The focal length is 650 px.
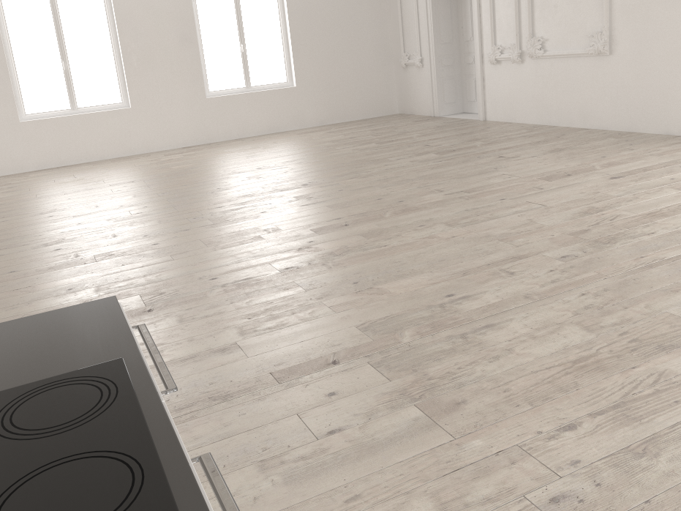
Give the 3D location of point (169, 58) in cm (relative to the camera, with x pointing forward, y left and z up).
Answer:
(1118, 303, 347)

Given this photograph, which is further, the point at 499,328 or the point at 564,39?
the point at 564,39

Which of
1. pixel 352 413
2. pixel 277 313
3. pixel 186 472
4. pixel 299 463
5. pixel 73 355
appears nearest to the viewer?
pixel 186 472

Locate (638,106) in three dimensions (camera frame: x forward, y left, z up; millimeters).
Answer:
(8140, -3798, 1894)

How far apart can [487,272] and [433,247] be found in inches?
26.2

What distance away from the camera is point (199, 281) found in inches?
174

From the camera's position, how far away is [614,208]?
5077 mm

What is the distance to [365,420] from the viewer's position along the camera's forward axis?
103 inches

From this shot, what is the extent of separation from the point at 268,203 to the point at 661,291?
154 inches

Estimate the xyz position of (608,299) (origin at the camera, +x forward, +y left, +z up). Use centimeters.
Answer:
(347, -142, -23)

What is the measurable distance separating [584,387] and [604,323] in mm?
645

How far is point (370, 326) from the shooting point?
3.44m

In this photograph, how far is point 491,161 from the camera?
292 inches

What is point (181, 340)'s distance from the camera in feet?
11.5

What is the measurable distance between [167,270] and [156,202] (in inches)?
103

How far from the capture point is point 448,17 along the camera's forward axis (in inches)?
462

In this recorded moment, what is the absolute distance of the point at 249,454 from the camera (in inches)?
97.3

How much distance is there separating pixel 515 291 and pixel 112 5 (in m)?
9.58

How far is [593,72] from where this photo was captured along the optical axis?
8.64 meters

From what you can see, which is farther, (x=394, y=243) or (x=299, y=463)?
(x=394, y=243)

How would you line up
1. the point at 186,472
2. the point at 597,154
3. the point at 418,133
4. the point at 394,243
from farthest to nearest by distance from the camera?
the point at 418,133 > the point at 597,154 > the point at 394,243 > the point at 186,472

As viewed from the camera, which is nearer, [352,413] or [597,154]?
[352,413]

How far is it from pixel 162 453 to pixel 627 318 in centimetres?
282
